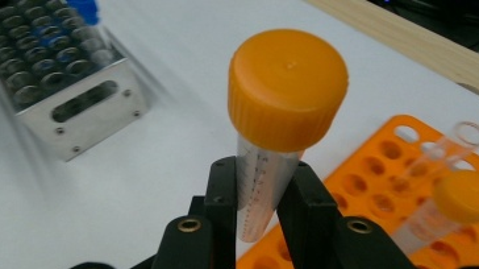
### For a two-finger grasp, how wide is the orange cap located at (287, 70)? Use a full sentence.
The span of the orange cap located at (287, 70) from edge to edge is 0.8in.

